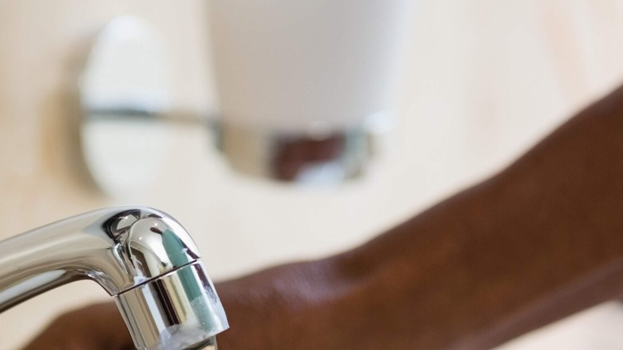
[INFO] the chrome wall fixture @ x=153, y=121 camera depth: 67.5cm
